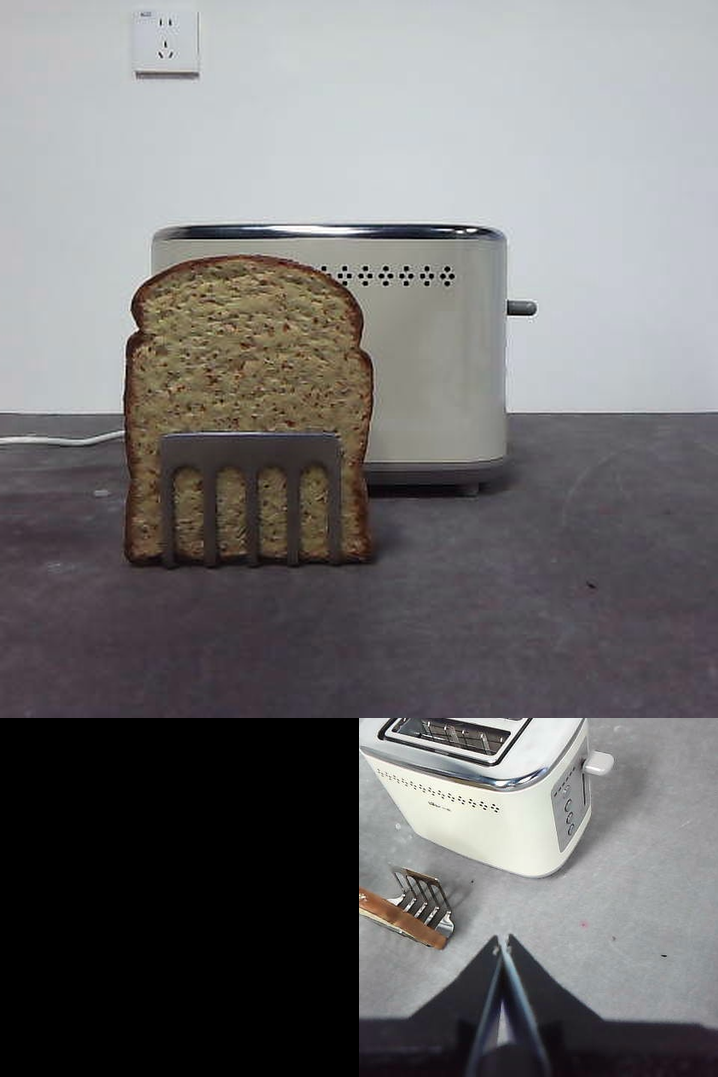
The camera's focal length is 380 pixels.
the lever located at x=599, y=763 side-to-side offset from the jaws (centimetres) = right: 9.8
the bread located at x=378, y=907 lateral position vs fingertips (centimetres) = left: 11.8
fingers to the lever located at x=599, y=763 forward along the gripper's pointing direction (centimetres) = 30.3
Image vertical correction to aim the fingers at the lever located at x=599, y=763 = up
